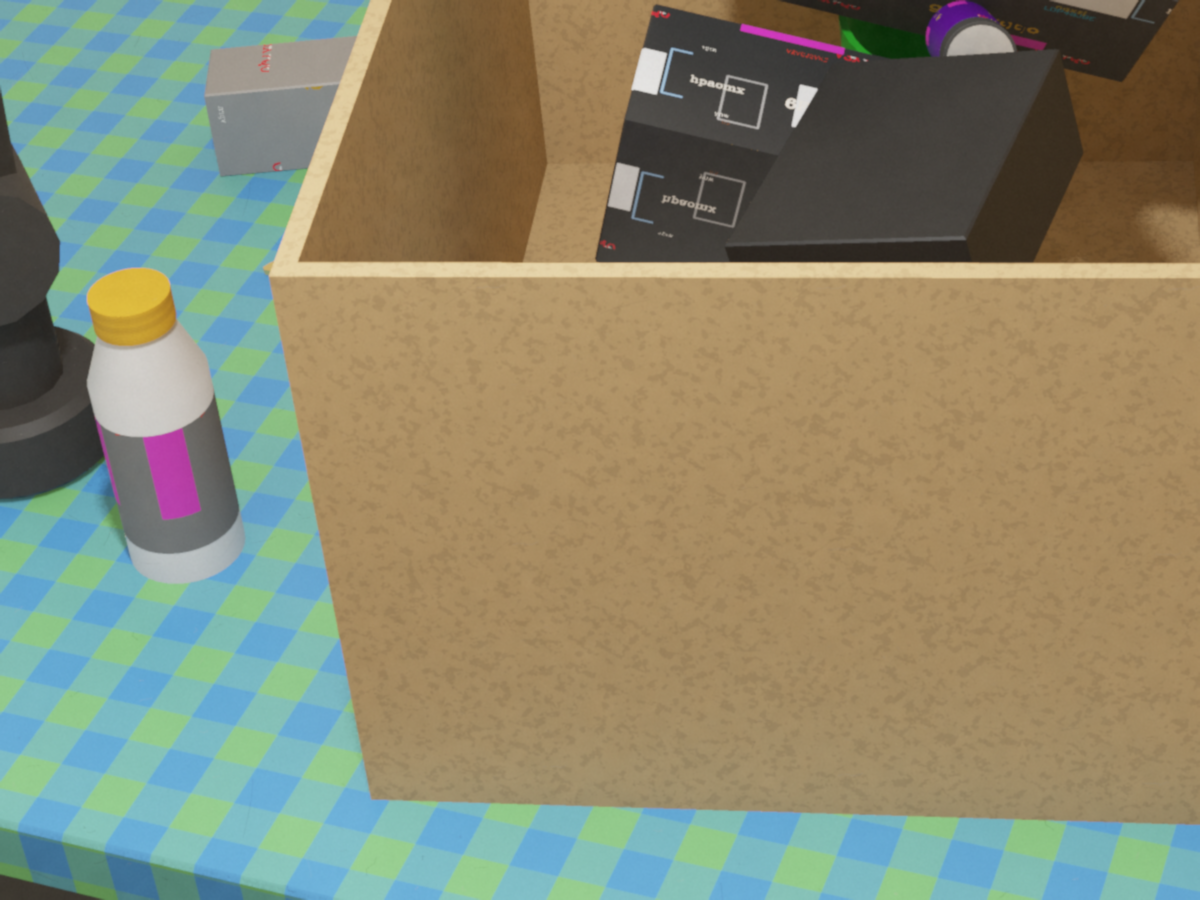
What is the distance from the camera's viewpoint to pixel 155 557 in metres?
1.038

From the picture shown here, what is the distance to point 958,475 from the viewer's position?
825 mm

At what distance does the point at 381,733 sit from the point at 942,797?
18.8cm

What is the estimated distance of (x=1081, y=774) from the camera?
897mm

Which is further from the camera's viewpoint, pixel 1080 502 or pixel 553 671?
pixel 553 671

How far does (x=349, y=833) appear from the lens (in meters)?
0.935

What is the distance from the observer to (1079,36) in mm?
1011

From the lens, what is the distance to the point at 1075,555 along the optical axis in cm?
83.9

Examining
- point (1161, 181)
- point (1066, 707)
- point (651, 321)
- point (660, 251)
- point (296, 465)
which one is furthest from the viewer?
point (1161, 181)

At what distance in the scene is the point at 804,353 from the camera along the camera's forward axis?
0.803 meters

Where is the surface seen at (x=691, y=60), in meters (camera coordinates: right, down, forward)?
(0.033, -0.139, 0.987)

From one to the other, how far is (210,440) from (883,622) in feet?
0.929

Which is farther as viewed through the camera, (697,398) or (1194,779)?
(1194,779)

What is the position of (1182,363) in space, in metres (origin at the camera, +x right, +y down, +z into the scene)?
(0.167, -0.025, 0.789)

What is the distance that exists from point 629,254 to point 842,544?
20.4 cm

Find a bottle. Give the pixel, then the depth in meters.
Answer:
[161, 432], 1.000 meters

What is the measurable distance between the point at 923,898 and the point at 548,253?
39.8 centimetres

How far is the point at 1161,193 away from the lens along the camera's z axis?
1.186 metres
